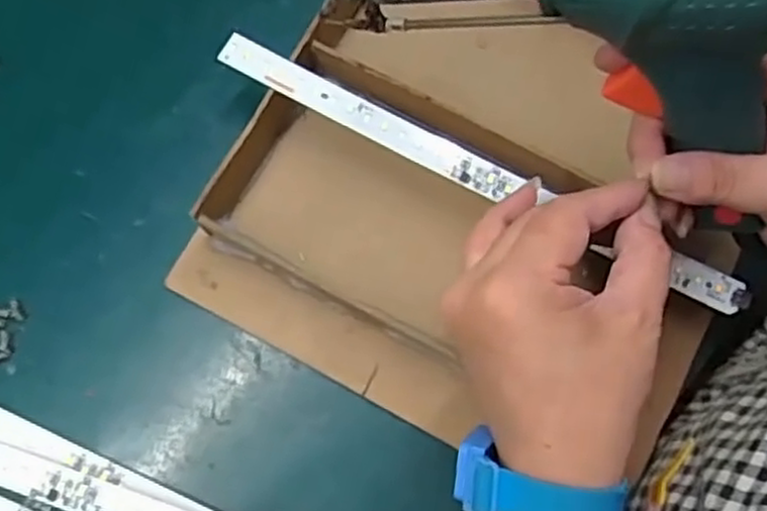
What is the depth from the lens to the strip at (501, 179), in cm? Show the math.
Opposite edges: (223, 48), (743, 306)
Actual span across the line of sight ≈ 29.1 cm
Span in pixels = √((743 - 223)² + (306 - 48)²) = 580 px
Focal length ≈ 750 px
Depth = focal length · actual span / span in pixels = 750 · 29.1 / 580 = 37.6 cm
